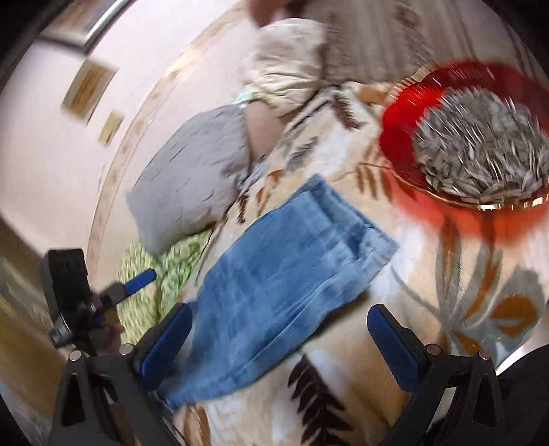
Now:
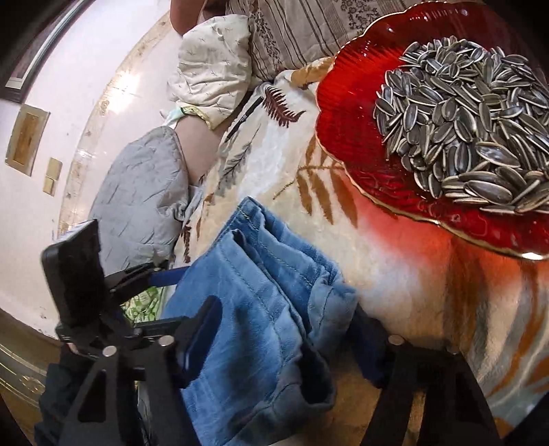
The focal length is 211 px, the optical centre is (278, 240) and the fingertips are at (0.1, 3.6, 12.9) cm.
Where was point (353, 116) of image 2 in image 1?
[399, 135]
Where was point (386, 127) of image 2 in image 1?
[417, 146]
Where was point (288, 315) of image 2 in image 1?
[342, 245]
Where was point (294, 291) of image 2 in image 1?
[344, 237]
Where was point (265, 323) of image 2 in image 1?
[324, 250]
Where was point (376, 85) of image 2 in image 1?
[417, 116]
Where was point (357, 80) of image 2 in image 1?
[406, 109]
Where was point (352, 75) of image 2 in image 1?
[404, 106]
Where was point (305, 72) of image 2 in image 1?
[371, 94]
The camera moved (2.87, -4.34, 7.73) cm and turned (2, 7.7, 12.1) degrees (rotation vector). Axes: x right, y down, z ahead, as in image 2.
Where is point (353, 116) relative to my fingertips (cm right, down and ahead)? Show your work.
In image 1: (399, 135)
Lens distortion: too large to triangulate
Estimated depth: about 11.9 cm
Right of the camera: about 5.2 cm
Down from the camera: about -8.5 cm
From the fingertips = (right, down, depth) - fingertips = (5.2, -8.5, 11.9) - (0.1, 3.6, 12.9) = (5.1, -12.1, -1.0) cm
Between the fingers? no
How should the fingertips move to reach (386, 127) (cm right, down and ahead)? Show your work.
In image 1: (417, 146)
Lens distortion: too large to triangulate
Estimated depth: about 11.0 cm
Right of the camera: about 7.1 cm
Down from the camera: about -7.4 cm
From the fingertips = (right, down, depth) - fingertips = (7.1, -7.4, 11.0) - (0.1, 3.6, 12.9) = (7.0, -11.0, -1.9) cm
Between the fingers? no
